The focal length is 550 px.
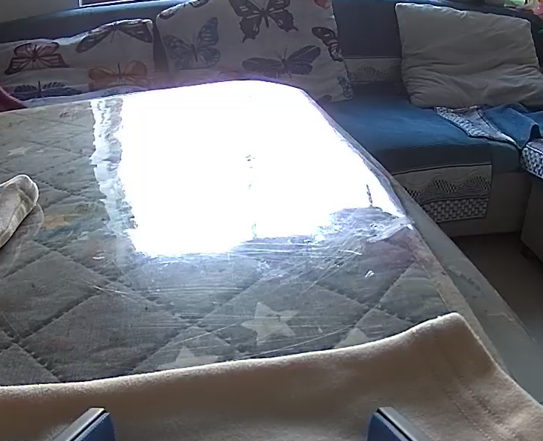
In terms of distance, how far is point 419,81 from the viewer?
1.893m

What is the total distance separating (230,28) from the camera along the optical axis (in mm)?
1771

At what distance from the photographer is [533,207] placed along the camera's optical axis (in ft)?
4.896

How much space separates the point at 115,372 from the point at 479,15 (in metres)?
2.127

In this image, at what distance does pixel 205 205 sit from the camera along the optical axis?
0.315 metres

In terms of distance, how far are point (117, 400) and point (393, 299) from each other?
0.402 ft

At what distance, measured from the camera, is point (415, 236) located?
0.277 m

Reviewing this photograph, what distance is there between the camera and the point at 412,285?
23.6cm

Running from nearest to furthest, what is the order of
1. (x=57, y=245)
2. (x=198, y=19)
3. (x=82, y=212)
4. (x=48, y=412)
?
(x=48, y=412) < (x=57, y=245) < (x=82, y=212) < (x=198, y=19)

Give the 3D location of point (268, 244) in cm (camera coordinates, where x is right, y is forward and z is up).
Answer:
(-0.1, 27.1, -1.2)

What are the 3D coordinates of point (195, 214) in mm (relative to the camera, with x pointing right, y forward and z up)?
(-42, 304, 4)

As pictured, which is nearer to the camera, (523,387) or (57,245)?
(523,387)

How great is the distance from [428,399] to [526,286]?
4.682 ft

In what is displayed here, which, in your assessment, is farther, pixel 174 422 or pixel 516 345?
pixel 516 345

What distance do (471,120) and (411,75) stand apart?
0.351 meters

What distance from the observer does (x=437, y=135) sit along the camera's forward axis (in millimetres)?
1527

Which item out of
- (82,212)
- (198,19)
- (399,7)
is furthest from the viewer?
(399,7)

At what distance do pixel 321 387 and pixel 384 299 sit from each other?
0.228ft

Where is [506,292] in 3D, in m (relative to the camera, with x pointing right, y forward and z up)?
(0.644, 1.391, -0.180)

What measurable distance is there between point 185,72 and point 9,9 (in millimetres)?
751

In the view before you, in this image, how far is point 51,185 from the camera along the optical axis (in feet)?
1.168

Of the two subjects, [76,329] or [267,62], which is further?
[267,62]

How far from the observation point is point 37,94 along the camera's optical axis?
1.624 metres
